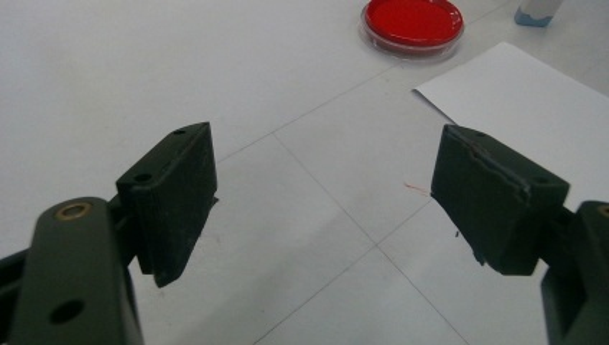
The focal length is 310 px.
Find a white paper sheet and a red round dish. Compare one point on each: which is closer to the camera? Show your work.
White paper sheet: at (504, 95), depth ≈ 21.5 cm
Red round dish: at (415, 23), depth ≈ 24.3 cm
Compare the depths: 21.5 < 24.3
Closer: white paper sheet
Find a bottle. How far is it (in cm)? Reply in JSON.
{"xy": [536, 16], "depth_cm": 25.9}
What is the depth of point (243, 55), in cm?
24.1
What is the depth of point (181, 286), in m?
0.144
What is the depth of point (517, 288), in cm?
14.3
